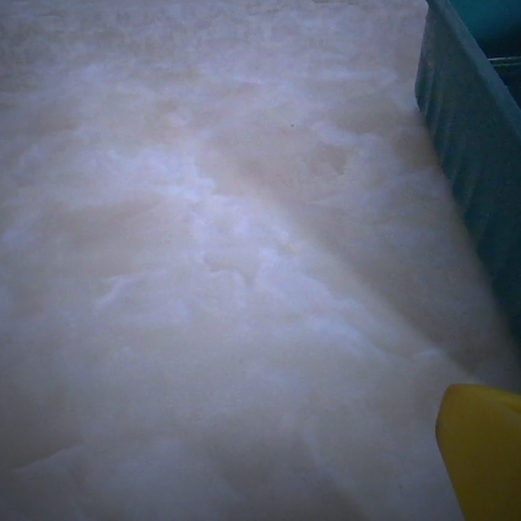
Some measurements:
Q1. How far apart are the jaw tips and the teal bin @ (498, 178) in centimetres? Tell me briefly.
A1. The Euclidean distance from the gripper fingertips to the teal bin @ (498, 178) is 12.3 cm.

